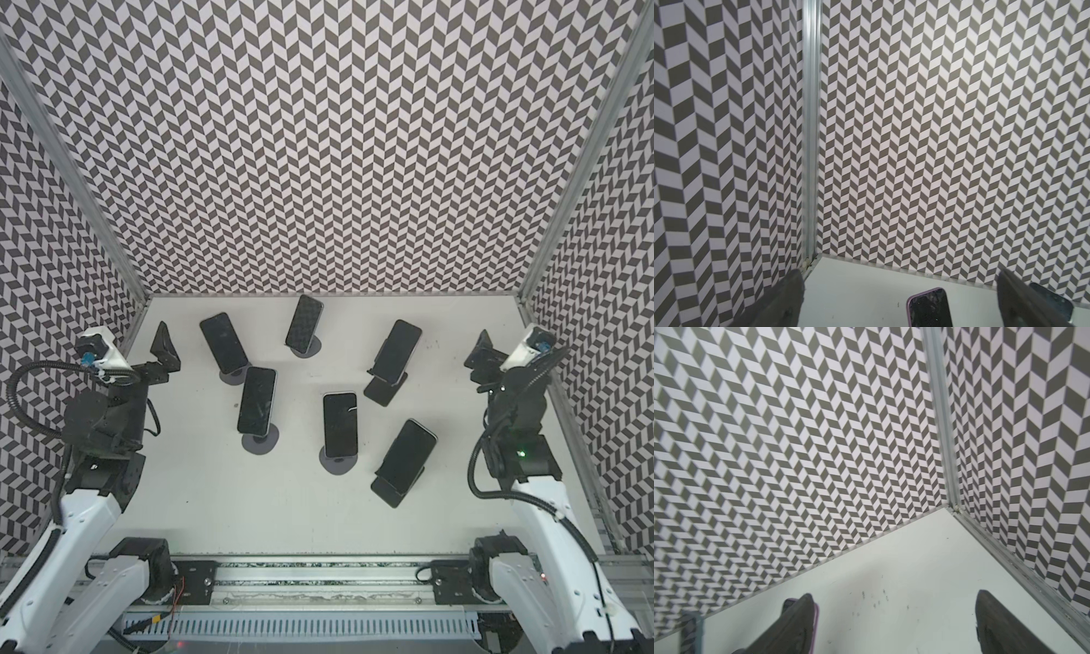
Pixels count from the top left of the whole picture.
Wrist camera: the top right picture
Lateral offset, tool tip to the purple-rimmed phone @ column 929, row 308 in millimeters? Estimate: 56mm to the right.
The purple-rimmed phone @ column 929, row 308 is how far from the camera in millimeters? 301mm from the camera.
To center the gripper's aim on the purple-rimmed phone @ column 929, row 308, which vertical direction in the camera picture? The answer is down.
